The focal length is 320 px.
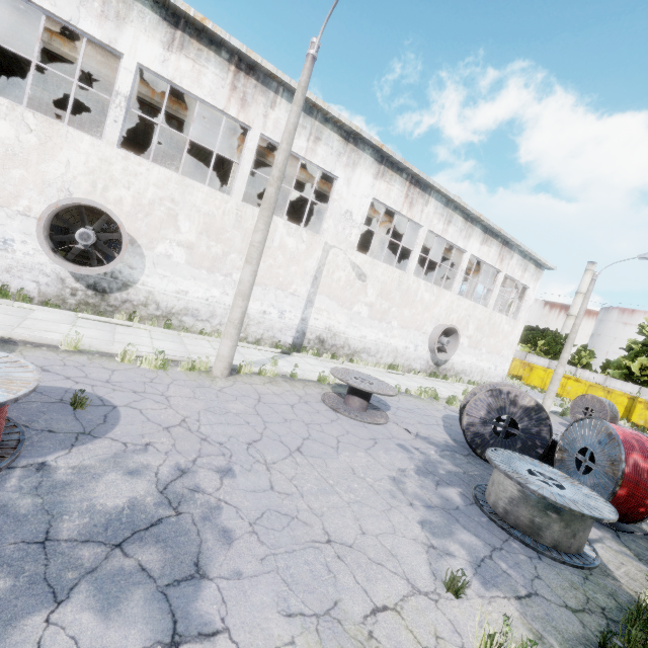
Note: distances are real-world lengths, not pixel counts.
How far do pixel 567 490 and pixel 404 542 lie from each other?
139 inches

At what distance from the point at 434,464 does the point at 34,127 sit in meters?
13.9

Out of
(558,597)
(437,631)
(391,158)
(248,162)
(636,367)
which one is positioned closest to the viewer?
(437,631)

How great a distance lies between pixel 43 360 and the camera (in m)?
6.48

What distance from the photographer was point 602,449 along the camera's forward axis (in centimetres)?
716

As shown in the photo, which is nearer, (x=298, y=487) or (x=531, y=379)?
(x=298, y=487)

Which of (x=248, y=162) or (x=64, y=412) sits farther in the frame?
(x=248, y=162)

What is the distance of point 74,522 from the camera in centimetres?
324

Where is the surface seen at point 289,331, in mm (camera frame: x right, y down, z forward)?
(-1579, 343, 14648)

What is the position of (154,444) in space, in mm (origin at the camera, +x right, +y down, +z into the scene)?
(-2564, 1829, 4898)

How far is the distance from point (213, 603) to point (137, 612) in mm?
606

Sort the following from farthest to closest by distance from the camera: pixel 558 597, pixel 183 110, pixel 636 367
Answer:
1. pixel 636 367
2. pixel 183 110
3. pixel 558 597

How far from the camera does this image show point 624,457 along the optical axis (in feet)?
21.8

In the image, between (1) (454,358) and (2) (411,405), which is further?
(1) (454,358)

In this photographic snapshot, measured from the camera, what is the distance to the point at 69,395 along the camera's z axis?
5.53 meters

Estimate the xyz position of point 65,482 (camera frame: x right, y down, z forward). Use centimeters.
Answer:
(-296, 181, 370)

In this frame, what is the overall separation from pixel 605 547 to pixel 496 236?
60.3 ft

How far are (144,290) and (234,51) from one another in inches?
343

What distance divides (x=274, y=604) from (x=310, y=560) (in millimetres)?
704

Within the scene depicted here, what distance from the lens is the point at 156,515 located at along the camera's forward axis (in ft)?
11.9

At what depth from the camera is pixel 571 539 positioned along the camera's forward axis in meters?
5.30

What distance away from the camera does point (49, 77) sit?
18.3 m

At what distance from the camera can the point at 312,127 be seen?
13.1 meters
